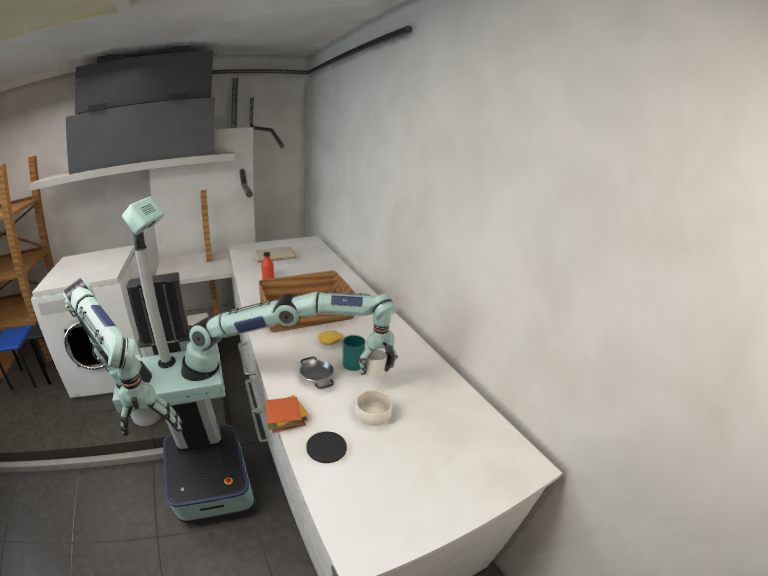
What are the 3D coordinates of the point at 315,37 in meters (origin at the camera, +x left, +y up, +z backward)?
(0.545, 1.991, -2.344)

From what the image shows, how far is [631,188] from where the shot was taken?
0.793m

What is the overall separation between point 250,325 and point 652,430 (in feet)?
4.646

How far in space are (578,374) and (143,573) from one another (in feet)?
7.453

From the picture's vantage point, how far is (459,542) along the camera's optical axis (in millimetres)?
958

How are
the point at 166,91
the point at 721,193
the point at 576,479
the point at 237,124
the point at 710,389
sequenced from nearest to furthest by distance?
the point at 721,193 < the point at 710,389 < the point at 576,479 < the point at 166,91 < the point at 237,124

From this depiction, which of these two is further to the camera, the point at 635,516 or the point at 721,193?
the point at 635,516

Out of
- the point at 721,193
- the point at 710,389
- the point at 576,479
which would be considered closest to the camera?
the point at 721,193

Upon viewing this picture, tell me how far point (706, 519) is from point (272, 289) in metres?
2.260

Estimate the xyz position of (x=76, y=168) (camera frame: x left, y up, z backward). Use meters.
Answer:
(2.468, 0.959, -2.027)

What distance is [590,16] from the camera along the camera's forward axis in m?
0.735

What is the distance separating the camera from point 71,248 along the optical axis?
2.704 meters

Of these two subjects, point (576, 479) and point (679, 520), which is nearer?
point (679, 520)

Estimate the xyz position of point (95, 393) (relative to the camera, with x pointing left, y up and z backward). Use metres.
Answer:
(2.209, -0.808, -2.048)

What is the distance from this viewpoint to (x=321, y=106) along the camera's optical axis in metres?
2.909

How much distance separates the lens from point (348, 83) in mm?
2332

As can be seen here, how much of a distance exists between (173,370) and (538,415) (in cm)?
153.3

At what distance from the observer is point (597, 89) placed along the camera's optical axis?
806 millimetres

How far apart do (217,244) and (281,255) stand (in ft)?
2.801

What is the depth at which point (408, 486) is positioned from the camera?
103.9 centimetres

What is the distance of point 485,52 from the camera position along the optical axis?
1160 mm

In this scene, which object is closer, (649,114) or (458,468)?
(649,114)

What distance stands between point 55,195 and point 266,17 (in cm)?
271.2
